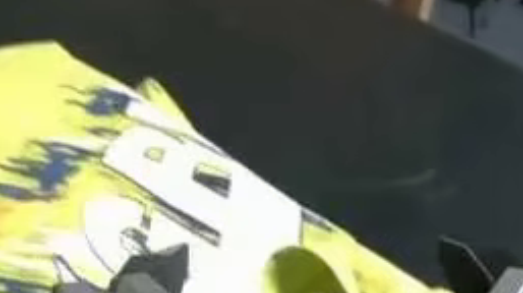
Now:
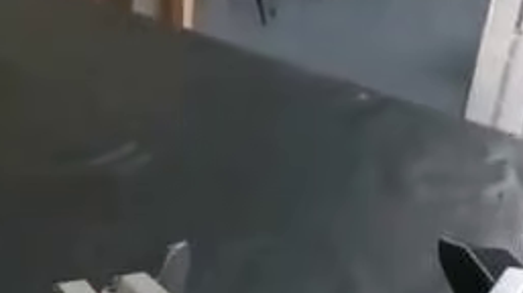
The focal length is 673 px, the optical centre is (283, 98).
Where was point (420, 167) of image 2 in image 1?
out of view
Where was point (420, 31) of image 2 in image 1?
out of view
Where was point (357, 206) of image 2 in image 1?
out of view
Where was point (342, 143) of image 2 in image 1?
out of view
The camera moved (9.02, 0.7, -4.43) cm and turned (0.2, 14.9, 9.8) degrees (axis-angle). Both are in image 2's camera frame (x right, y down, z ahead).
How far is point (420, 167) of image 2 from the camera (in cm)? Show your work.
Match in image 1: out of view, so can't triangulate
Depth by eye ≈ 47.5 cm
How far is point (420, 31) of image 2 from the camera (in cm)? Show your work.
Match in image 1: out of view, so can't triangulate
Depth by eye ≈ 375.6 cm
